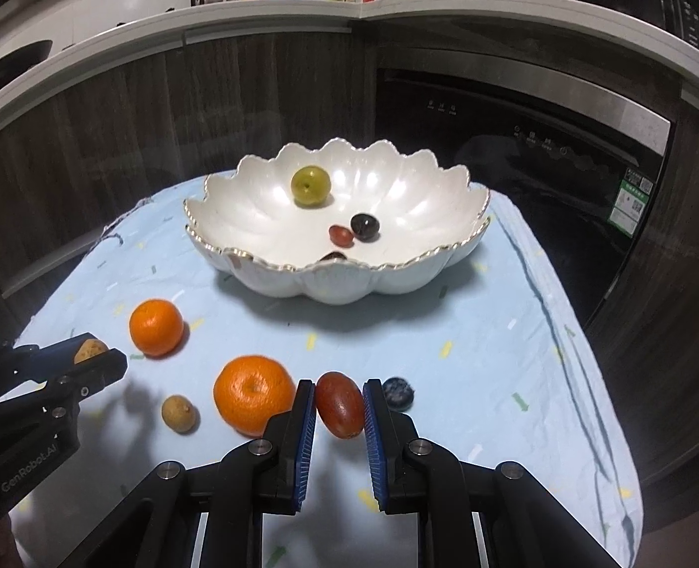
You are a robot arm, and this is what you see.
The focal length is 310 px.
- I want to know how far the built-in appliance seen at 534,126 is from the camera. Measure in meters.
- The camera is 0.353 m from the built-in appliance seen at 534,126.
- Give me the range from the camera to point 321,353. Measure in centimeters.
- Around 20.8 cm.
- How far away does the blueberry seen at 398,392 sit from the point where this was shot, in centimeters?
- Estimated at 17.0 cm.
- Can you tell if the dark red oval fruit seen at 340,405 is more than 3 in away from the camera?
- yes
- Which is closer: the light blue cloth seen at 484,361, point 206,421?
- Point 206,421 sits closer.
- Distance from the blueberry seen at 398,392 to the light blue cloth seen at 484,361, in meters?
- roughly 0.073 m
